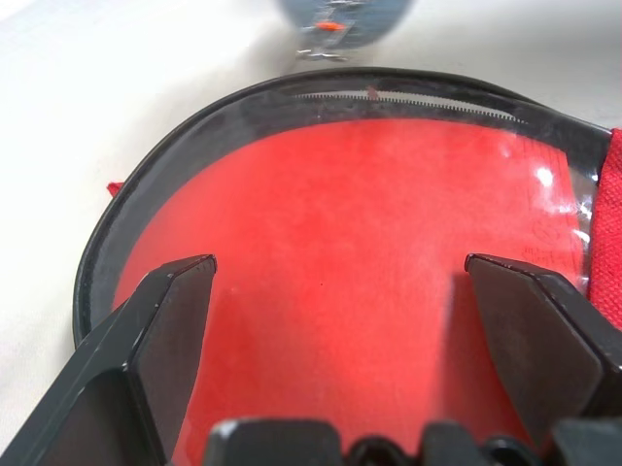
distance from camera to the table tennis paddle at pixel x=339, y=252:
117mm.
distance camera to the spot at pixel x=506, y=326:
84mm.
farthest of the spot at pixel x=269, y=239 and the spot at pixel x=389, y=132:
The spot at pixel x=389, y=132.
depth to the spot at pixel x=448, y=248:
113mm.
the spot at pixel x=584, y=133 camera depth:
129mm.
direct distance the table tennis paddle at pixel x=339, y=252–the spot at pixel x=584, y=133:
94mm.
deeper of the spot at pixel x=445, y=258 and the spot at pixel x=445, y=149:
The spot at pixel x=445, y=149.
